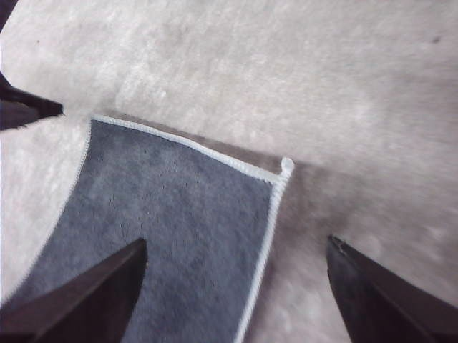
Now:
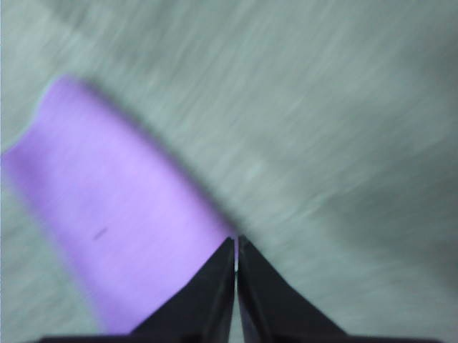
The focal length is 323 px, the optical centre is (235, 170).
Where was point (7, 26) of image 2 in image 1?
[1, 183]
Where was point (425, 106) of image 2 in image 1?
[361, 211]
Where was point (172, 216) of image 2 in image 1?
out of view
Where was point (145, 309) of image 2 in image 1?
out of view
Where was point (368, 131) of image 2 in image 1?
[312, 245]
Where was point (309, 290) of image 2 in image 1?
out of view
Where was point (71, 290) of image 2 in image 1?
out of view
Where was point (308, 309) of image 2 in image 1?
on the gripper
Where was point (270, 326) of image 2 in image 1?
on the gripper
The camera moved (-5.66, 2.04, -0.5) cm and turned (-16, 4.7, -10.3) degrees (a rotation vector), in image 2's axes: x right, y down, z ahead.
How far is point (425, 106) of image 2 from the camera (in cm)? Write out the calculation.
Same point in image 1: (361, 211)
Lens distortion: small
Corrected for the turn = (361, 211) rotated by (16, -4.7, 10.3) degrees = (330, 140)
Parallax in x = 330 - 425 = -95 px
Pixels from centre = 330 - 235 = 95 px
Depth = (focal length · move right - pixels from centre · move ahead) / parallax = (323 · (-5.66) - 95 · (-0.5)) / (-95) = (-1828.18 - (-47.5)) / (-95) = -1780.68 / (-95) = 18.7 cm
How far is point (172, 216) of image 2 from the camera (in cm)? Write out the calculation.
Same point in image 1: out of view, so can't triangulate
Depth by eye ≈ 23.1 cm
